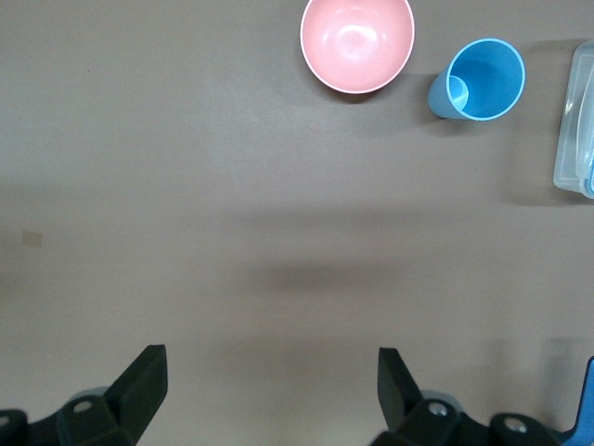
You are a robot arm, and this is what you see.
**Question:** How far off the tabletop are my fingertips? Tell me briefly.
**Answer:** I'd estimate 14.2 inches.

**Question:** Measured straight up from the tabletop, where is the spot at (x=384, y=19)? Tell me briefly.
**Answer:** Its height is 1.1 inches.

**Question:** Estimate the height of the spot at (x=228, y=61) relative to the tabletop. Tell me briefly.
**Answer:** It's 0.0 inches up.

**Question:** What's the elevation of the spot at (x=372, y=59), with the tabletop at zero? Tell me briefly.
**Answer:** Its height is 0.7 inches.

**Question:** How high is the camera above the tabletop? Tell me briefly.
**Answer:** It's 20.0 inches up.

